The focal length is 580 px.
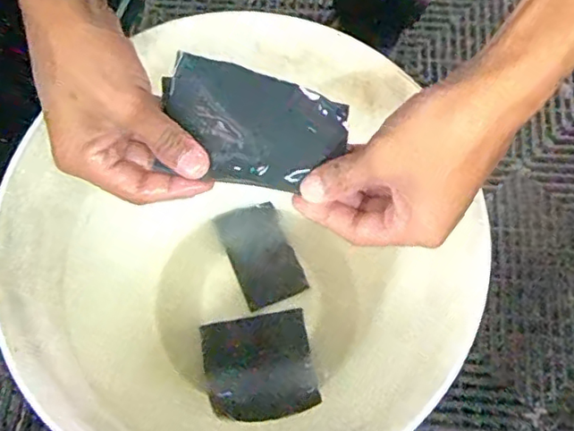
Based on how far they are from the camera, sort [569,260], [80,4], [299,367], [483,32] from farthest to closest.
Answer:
[483,32]
[569,260]
[299,367]
[80,4]

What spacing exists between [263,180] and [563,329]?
0.43 metres

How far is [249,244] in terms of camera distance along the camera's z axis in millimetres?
632

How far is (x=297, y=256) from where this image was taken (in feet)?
2.06

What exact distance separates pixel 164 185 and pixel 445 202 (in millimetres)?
168

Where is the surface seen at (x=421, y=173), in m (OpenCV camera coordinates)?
(0.070, -0.022, 0.299)

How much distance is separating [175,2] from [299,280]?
41.5cm

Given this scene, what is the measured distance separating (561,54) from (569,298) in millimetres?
447

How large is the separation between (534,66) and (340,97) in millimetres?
199

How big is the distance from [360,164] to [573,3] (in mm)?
126

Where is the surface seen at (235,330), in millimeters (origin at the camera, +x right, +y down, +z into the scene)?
(-53, 119, 600)

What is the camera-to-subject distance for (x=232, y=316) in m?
0.60

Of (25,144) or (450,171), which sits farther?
(25,144)

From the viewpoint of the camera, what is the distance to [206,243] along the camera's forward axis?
626 mm

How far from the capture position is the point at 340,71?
0.43 metres

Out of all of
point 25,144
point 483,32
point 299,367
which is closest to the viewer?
point 25,144

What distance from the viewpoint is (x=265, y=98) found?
36.0cm

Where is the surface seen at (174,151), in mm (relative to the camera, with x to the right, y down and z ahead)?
(-67, -38, 345)

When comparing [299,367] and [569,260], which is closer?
[299,367]

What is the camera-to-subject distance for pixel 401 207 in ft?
1.02

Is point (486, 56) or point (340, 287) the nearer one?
point (486, 56)

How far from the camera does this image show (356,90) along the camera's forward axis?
439mm

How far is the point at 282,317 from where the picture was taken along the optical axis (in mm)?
605
